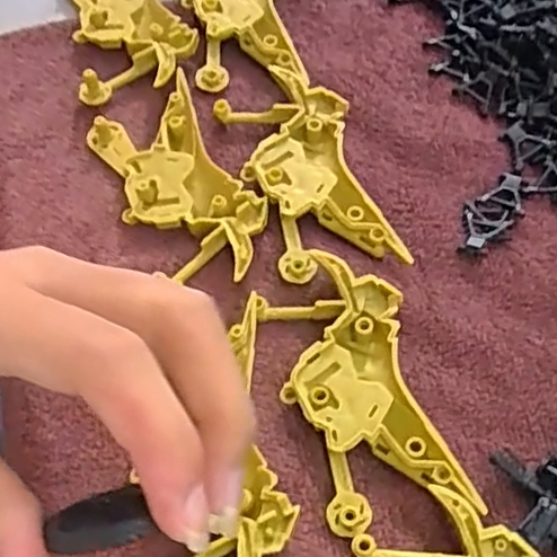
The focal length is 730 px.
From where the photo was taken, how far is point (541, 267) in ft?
0.915

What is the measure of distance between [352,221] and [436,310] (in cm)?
4.9

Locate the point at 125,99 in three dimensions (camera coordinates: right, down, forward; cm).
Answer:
(-6.7, -7.8, 33.5)

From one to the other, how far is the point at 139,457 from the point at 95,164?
19.3 cm

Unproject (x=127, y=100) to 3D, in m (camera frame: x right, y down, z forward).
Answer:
(-0.066, -0.077, 0.335)

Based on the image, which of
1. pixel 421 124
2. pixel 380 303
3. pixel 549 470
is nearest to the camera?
pixel 549 470

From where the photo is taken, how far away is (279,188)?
0.983 feet

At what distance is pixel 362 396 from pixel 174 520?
103 millimetres

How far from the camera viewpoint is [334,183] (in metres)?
0.297

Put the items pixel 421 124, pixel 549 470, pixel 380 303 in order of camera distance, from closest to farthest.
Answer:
1. pixel 549 470
2. pixel 380 303
3. pixel 421 124

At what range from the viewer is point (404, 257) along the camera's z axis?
278mm

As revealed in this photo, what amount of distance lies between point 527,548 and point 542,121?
0.599ft

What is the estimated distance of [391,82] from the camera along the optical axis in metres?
0.339

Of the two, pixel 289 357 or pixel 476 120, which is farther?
pixel 476 120

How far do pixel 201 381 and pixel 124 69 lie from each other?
21.7 centimetres

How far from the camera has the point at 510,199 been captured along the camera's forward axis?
296 mm

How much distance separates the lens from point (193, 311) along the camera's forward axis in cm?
17.0

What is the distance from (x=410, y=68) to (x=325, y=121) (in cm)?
5.8

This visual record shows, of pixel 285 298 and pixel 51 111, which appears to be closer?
pixel 285 298

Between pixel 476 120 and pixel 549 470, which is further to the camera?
pixel 476 120

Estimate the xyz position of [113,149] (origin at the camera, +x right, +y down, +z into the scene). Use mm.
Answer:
(-69, -54, 320)

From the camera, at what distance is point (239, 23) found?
1.148 feet

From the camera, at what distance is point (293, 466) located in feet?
0.794
